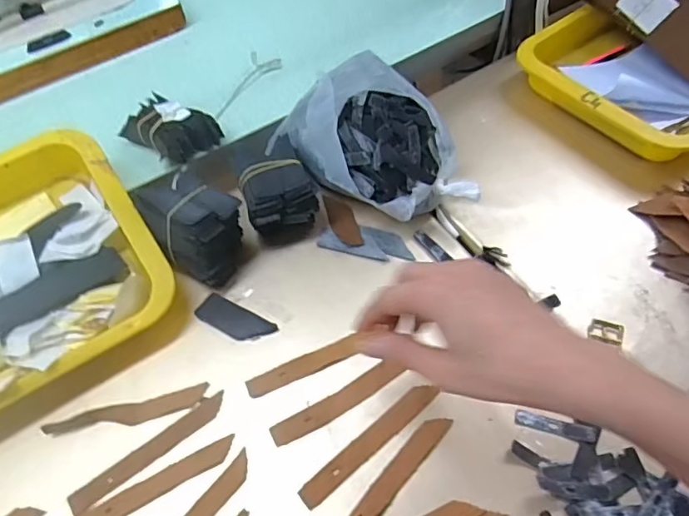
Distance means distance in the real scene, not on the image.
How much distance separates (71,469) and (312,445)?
0.578 ft

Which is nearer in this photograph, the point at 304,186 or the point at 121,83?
the point at 304,186

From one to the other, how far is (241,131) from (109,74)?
0.180 meters

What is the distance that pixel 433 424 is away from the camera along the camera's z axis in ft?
1.276

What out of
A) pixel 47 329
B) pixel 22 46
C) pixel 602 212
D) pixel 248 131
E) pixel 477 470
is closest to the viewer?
pixel 477 470

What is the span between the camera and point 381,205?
1.517 feet

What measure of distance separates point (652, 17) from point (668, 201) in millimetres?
210

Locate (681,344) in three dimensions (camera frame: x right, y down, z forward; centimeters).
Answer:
(25.5, 6.6, 40.2)

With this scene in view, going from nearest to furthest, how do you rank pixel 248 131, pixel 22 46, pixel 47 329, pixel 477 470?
pixel 477 470 → pixel 47 329 → pixel 248 131 → pixel 22 46

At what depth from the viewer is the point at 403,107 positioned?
0.453 meters

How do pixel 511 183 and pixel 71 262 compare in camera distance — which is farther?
pixel 511 183

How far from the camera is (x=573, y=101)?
500 mm

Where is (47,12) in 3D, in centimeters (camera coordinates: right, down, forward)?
(-33.6, -27.8, 60.4)

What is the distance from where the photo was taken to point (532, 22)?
581 millimetres

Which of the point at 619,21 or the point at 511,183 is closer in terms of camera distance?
the point at 511,183

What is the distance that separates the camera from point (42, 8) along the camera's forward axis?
2.003ft

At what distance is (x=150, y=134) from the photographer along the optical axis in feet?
1.605

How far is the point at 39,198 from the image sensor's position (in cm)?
47.5

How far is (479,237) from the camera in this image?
1.533 feet

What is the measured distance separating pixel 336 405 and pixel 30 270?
0.275 m

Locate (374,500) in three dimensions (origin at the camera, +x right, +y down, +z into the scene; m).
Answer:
(0.020, 0.166, 0.365)

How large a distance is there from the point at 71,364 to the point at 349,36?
1.429 ft
